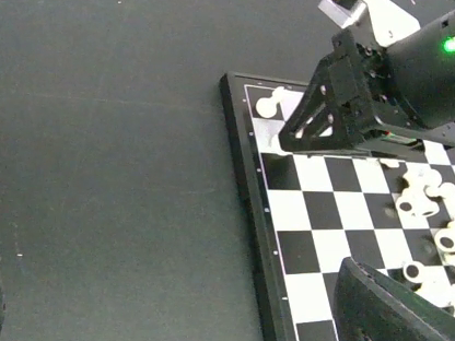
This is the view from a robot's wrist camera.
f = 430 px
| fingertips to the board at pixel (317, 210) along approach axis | 20.7 cm |
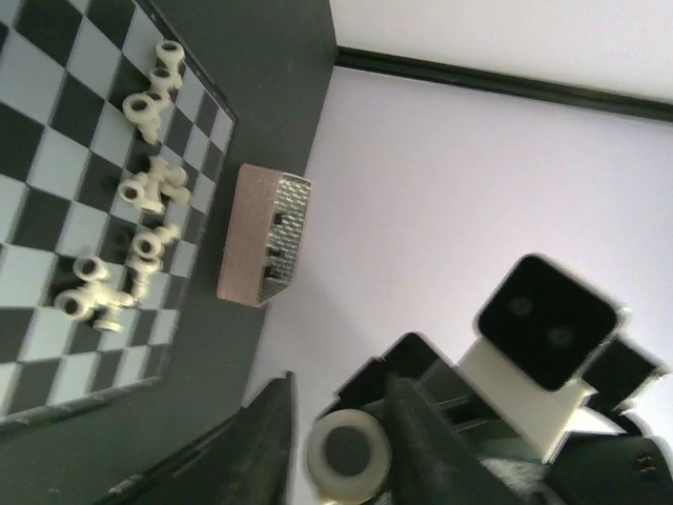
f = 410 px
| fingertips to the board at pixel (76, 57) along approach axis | 16.6 cm |
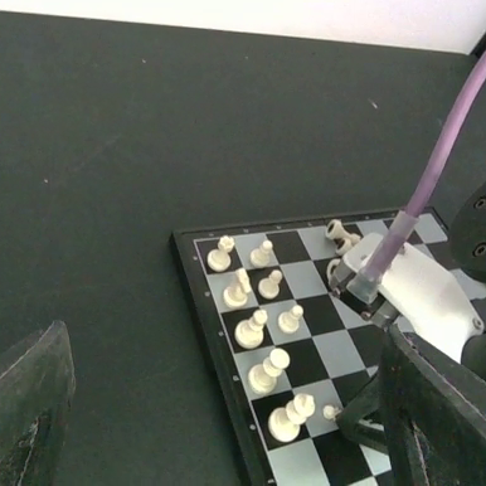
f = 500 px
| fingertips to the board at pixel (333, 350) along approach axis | 19.9 cm |
